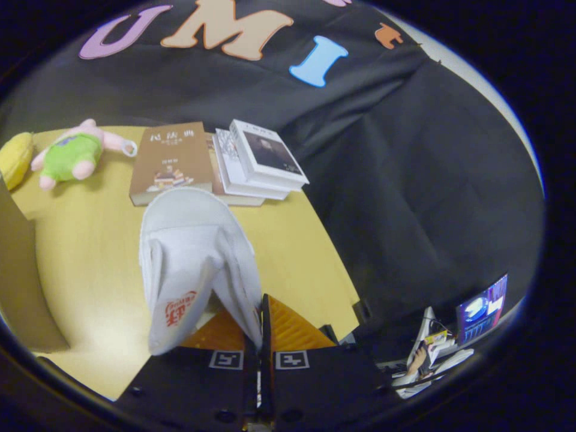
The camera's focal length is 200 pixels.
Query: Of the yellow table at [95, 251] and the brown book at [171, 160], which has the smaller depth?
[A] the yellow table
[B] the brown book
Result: A
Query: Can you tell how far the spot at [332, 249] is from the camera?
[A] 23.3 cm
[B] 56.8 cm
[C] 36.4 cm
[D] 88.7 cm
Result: B
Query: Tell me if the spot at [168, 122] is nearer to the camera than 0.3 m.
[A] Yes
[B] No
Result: B
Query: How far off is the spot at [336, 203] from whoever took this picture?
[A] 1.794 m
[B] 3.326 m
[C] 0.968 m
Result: C
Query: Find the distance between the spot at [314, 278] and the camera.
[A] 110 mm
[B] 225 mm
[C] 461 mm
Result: C
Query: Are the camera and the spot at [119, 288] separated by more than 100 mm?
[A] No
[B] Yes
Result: B
